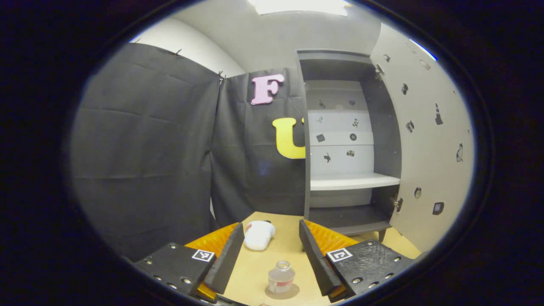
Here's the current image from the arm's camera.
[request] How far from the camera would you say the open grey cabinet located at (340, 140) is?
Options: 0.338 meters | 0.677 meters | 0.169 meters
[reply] 0.677 meters
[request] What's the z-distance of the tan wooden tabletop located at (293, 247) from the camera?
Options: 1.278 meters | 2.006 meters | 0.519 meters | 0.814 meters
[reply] 0.519 meters
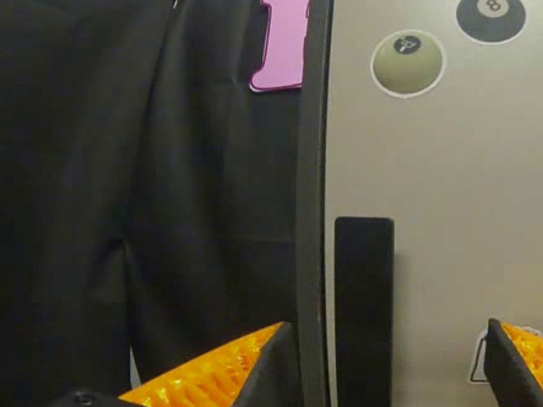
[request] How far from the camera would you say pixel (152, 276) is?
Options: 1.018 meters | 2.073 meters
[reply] 1.018 meters
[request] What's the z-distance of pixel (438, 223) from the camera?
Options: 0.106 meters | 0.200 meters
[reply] 0.200 meters
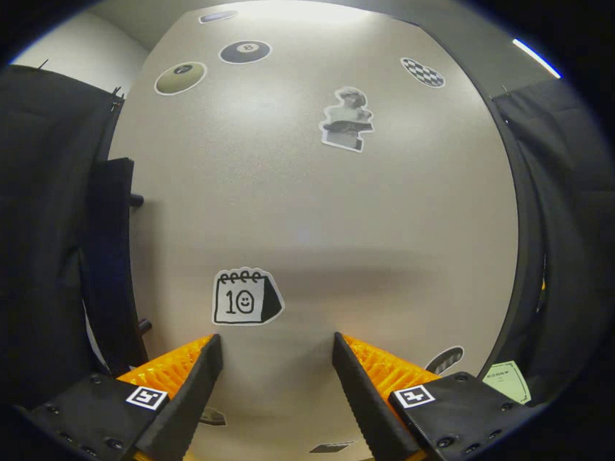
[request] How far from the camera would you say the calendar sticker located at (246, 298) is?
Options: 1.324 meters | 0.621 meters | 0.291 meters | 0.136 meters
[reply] 0.136 meters
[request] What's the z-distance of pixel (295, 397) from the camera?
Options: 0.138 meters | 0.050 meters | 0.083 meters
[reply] 0.138 meters
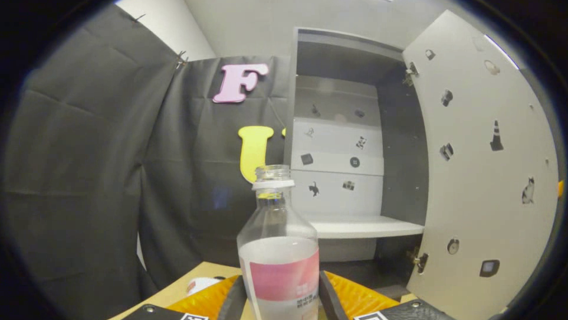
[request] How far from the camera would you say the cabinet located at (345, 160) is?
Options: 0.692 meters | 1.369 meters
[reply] 0.692 meters
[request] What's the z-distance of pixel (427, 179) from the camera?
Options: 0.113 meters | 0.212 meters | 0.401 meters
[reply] 0.401 meters
